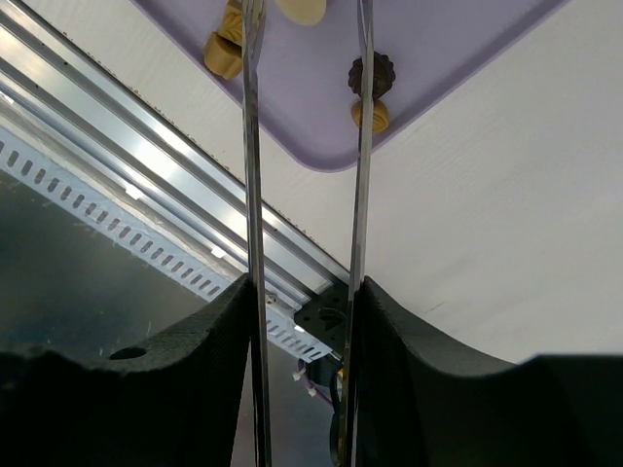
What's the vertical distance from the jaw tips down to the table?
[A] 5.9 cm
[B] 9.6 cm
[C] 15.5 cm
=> C
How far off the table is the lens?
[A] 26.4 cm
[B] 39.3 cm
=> A
